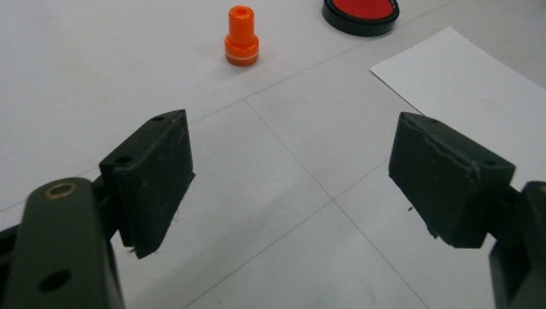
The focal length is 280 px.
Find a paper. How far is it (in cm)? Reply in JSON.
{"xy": [470, 90], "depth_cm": 21.4}
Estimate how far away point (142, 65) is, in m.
0.205
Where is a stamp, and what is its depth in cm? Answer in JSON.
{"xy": [241, 36], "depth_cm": 19.7}
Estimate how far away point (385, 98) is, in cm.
20.3
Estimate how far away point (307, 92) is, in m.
0.201
